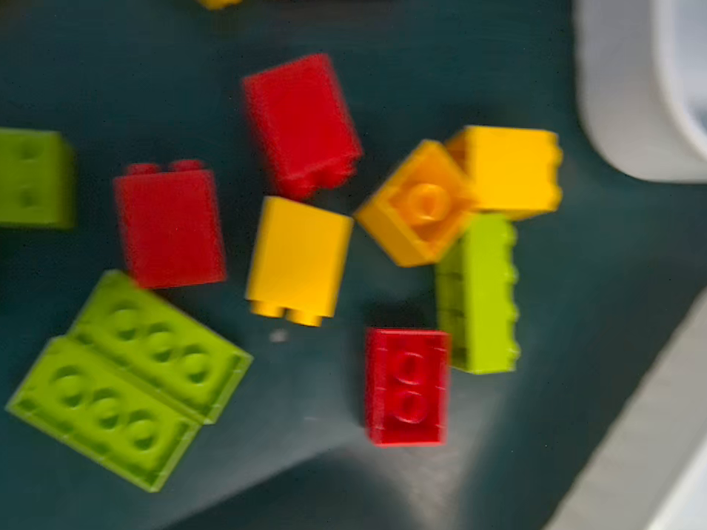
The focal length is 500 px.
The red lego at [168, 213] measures 35 millimeters across.
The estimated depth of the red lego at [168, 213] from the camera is 185 millimeters.
